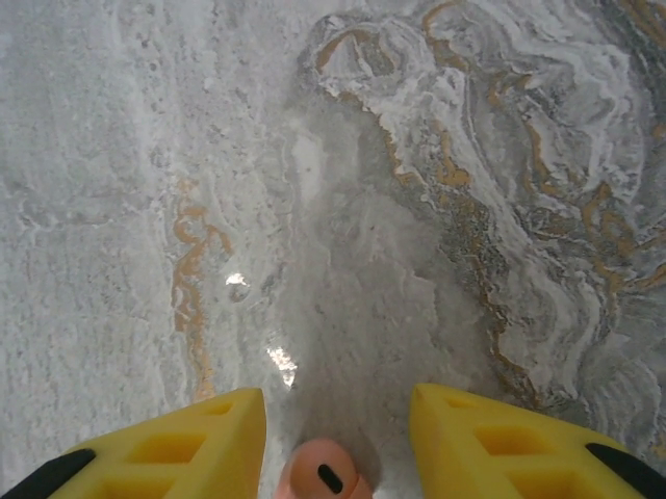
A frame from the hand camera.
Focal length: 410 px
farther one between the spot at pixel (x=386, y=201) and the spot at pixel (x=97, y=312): The spot at pixel (x=97, y=312).
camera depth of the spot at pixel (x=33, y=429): 136 mm.
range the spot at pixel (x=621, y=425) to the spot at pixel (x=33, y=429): 170 mm.
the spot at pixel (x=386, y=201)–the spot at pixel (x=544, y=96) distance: 41 mm.
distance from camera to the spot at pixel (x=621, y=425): 81 mm.
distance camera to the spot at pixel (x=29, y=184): 138 mm.
